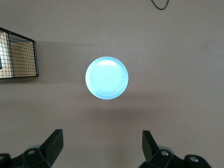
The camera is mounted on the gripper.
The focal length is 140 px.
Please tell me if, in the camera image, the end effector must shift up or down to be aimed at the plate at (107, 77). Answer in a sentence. Go up.
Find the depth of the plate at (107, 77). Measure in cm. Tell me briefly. 59.7 centimetres from the camera.
